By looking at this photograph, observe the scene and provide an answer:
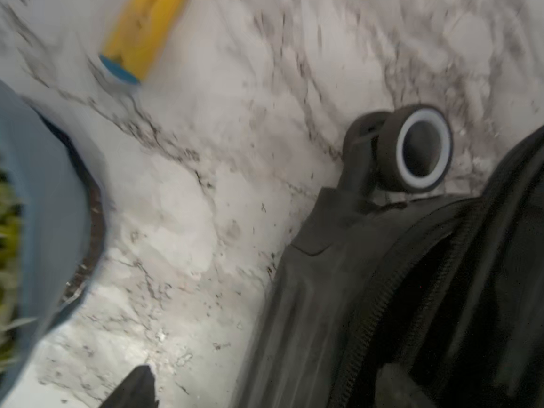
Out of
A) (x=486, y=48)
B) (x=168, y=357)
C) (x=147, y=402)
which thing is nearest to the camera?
(x=147, y=402)

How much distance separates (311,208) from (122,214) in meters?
0.13

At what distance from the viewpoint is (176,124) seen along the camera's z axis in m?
0.20

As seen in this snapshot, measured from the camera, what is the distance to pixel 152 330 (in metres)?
0.21

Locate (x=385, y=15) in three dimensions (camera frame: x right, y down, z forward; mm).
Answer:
(86, -134, 241)

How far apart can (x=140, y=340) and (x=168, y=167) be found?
0.11m

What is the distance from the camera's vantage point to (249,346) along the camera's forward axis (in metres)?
0.23

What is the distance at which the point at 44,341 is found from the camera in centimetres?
19.0

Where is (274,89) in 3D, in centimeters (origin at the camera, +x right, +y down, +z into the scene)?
(0.2, -7.5, 21.9)

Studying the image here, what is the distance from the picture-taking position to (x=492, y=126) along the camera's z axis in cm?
28.5

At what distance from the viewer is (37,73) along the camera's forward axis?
0.573 feet

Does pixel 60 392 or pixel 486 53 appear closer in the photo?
pixel 60 392

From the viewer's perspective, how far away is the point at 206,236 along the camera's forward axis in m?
0.21

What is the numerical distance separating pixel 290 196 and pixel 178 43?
12.1 cm

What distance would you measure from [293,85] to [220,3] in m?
0.07

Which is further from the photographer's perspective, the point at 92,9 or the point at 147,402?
the point at 92,9

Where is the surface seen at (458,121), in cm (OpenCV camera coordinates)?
(15.6, -6.5, 27.2)

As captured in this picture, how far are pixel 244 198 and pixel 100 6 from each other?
14.0 cm

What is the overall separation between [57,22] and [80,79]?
0.03 metres

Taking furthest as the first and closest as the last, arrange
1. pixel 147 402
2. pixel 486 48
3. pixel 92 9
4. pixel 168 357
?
pixel 486 48
pixel 168 357
pixel 92 9
pixel 147 402

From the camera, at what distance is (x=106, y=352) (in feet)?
0.66

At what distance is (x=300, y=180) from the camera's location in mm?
232
